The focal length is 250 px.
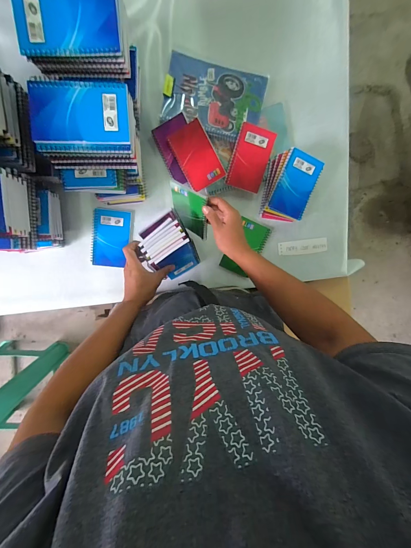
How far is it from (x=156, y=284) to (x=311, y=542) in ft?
1.364

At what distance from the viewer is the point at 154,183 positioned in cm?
57.2

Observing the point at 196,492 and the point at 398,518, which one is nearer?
the point at 398,518

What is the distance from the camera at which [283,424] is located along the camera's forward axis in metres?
0.174

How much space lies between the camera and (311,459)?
0.156 meters

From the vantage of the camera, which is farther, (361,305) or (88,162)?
(361,305)

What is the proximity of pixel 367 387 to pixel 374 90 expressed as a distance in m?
1.765

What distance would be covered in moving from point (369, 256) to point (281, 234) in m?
1.247

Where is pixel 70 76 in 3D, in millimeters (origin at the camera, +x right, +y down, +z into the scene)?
(-193, -282, 353)

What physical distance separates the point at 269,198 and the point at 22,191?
0.465 metres

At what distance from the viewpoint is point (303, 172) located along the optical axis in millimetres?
538

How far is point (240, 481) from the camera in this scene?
6.36 inches

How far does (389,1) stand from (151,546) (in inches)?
90.43

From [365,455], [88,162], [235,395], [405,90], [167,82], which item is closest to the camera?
[365,455]

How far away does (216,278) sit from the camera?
0.603 metres

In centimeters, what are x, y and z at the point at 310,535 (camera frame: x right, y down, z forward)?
(5.5, 13.7, 12.9)

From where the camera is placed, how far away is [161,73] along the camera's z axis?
518 mm

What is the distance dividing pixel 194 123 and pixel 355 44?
1672mm

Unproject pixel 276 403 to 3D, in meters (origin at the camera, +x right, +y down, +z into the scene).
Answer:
(0.054, 0.099, 0.188)

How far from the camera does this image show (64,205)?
0.566 metres

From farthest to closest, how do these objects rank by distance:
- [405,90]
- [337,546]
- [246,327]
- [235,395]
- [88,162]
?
[405,90] → [88,162] → [246,327] → [235,395] → [337,546]

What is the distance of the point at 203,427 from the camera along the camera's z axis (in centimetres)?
19.4

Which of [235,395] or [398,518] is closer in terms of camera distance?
[398,518]
